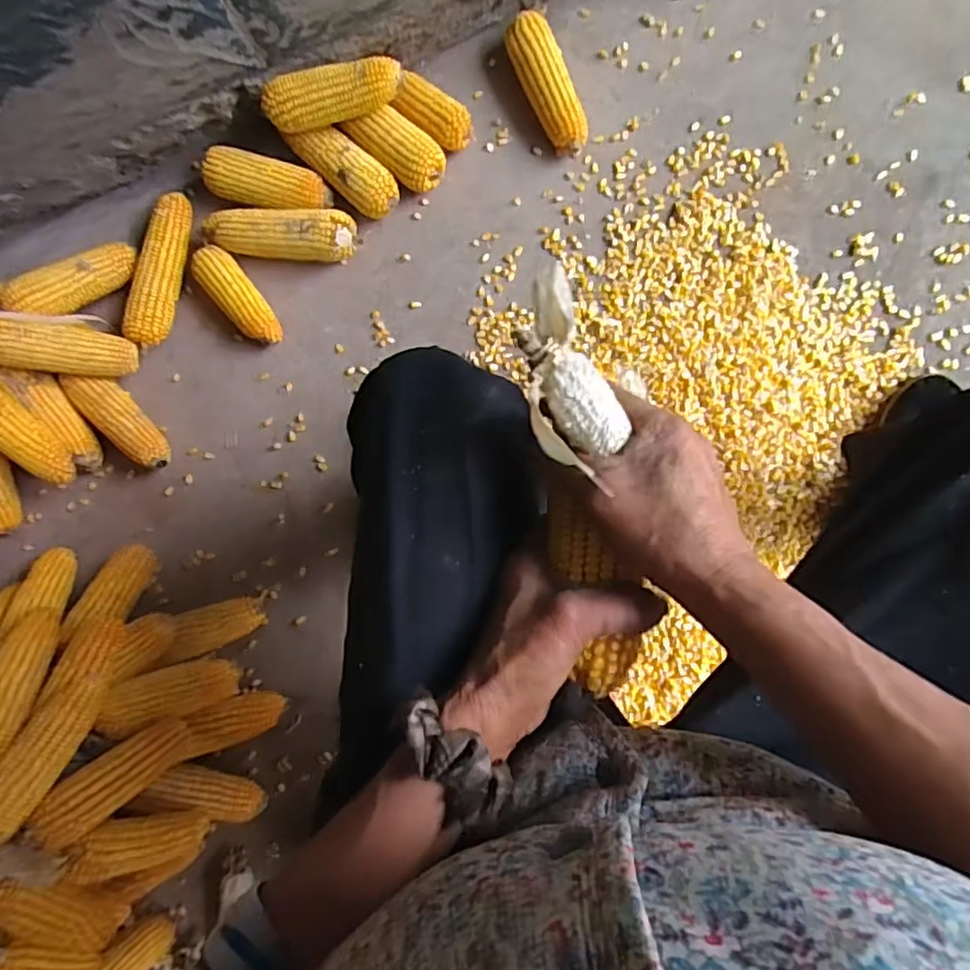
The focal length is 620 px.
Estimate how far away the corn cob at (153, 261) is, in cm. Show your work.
Endpoints: (179, 192), (141, 348)
Real size ~ 21.5 cm
Size in pixels = sqrt((179 - 141)**2 + (348 - 192)**2) = 161 px
Depth = focal length * real size / size in pixels = 620 * 21.5 / 161 = 82.8 cm
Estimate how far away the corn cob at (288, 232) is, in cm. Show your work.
Endpoints: (201, 234), (356, 236)
Real size ~ 20.3 cm
Size in pixels = sqrt((356 - 201)**2 + (236 - 234)**2) = 155 px
Depth = focal length * real size / size in pixels = 620 * 20.3 / 155 = 81.2 cm
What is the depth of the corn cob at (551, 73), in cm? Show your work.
Endpoints: (516, 15), (578, 149)
Real size ~ 19.0 cm
Size in pixels = sqrt((578 - 516)**2 + (149 - 15)**2) = 148 px
Depth = focal length * real size / size in pixels = 620 * 19.0 / 148 = 79.6 cm
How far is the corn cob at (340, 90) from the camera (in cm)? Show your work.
Endpoints: (262, 110), (400, 79)
Real size ~ 17.3 cm
Size in pixels = sqrt((400 - 262)**2 + (110 - 79)**2) = 141 px
Depth = focal length * real size / size in pixels = 620 * 17.3 / 141 = 76.1 cm
